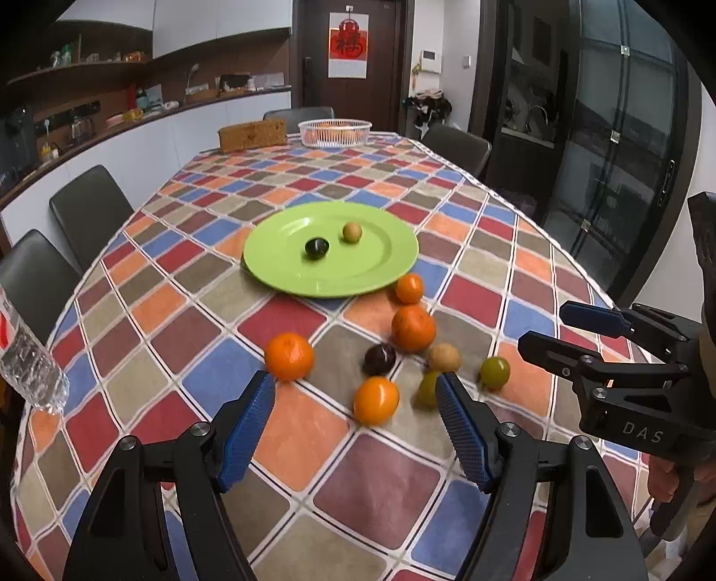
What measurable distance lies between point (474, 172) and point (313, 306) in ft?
2.108

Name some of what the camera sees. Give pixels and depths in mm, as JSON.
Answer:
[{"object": "larger orange", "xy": [414, 328], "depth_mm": 224}, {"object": "white basket", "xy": [335, 132], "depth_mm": 788}, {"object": "tan round fruit", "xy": [444, 357], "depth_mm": 212}, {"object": "brown box", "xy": [253, 133], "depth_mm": 800}, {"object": "green plate", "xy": [277, 272], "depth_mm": 296}, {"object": "dark plum", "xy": [380, 359], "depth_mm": 213}]

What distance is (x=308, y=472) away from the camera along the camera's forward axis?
0.164m

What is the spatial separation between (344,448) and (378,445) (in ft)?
0.081

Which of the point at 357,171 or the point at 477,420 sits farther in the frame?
the point at 357,171

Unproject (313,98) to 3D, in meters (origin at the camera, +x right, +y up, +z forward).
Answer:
(-0.356, 1.747, 1.848)

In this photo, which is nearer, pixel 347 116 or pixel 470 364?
pixel 470 364

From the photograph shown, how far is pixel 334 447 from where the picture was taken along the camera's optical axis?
178 mm

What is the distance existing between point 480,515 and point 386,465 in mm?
82

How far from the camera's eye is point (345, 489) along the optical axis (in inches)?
6.14

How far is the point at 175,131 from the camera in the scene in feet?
4.492

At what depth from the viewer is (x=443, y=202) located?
0.494m

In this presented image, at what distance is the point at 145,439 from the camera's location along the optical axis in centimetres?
16.0

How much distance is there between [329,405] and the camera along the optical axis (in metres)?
0.203

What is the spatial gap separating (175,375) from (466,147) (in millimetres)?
877

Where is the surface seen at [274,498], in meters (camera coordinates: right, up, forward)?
(-0.055, -0.133, 0.148)

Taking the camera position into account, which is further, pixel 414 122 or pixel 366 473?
pixel 414 122

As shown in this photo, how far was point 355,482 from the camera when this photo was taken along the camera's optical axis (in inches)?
6.28
